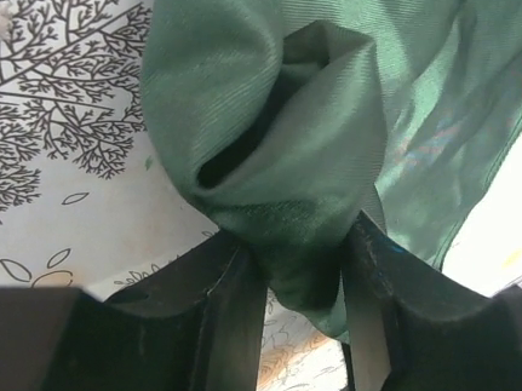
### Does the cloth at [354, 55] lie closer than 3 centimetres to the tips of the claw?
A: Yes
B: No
B

